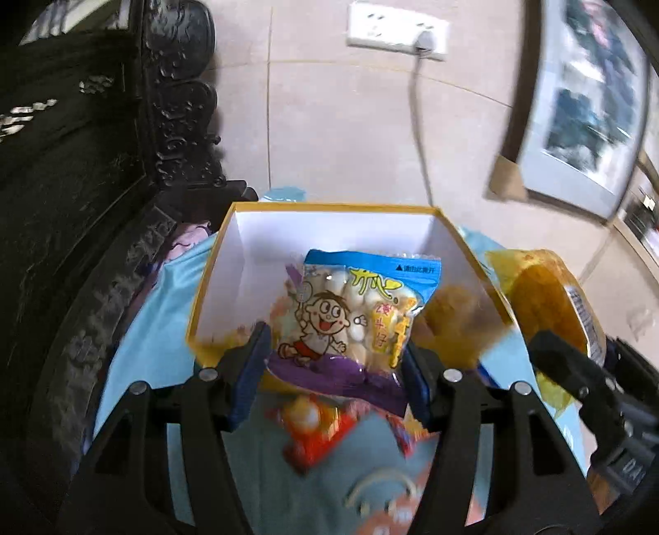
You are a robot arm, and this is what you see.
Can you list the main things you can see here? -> I can see an open box with yellow edges, a snack bag with a cartoon child on it, other colourful snack packs, a light blue cloth, a carved black piece of furniture, a framed picture, a wall socket with a cord plugged in, and black gripper parts.
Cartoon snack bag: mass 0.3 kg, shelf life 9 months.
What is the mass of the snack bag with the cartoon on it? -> The cartoon snack bag has a mass of 0.3 kg.
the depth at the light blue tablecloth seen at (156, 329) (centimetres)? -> 30.1 centimeters.
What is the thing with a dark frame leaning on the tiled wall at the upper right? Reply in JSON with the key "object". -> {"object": "framed picture"}
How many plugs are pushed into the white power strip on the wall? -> There is one plug in the power strip.
